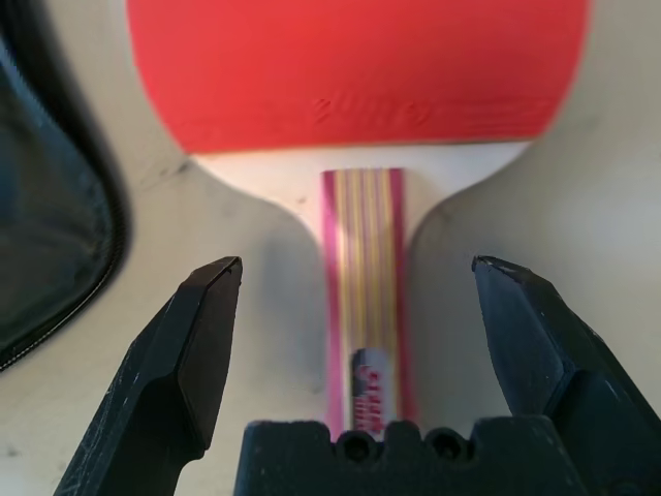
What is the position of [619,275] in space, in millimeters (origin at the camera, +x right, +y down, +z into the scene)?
(97, 9, 132)

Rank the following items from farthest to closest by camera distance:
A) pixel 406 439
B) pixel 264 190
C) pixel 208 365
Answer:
pixel 264 190, pixel 208 365, pixel 406 439

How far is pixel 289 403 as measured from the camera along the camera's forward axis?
139 mm

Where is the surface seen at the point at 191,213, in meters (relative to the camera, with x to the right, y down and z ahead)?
(-0.048, -0.012, 0.146)

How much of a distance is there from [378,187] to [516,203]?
0.173 ft

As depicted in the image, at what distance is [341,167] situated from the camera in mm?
121

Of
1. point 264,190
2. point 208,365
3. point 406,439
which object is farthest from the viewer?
point 264,190

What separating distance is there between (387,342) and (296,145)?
0.207 feet

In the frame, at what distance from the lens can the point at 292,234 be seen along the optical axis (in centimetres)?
14.2

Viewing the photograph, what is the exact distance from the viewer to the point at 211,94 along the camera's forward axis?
11.9 centimetres

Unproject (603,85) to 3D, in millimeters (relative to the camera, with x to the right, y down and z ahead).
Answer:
(93, -54, 134)

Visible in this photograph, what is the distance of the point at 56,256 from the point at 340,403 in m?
0.11

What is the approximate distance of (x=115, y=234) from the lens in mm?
143

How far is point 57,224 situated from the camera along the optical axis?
0.14 m

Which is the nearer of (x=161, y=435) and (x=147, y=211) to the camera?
(x=161, y=435)

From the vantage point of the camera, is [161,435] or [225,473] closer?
[161,435]

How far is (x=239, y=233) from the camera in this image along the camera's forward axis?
0.471 ft

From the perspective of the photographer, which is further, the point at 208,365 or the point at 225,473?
the point at 225,473

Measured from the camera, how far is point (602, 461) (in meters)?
0.07

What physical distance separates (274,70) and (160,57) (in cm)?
3.5

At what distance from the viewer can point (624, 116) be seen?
0.13 metres

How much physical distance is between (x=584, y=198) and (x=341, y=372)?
0.10 m

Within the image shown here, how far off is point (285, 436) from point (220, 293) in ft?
0.16
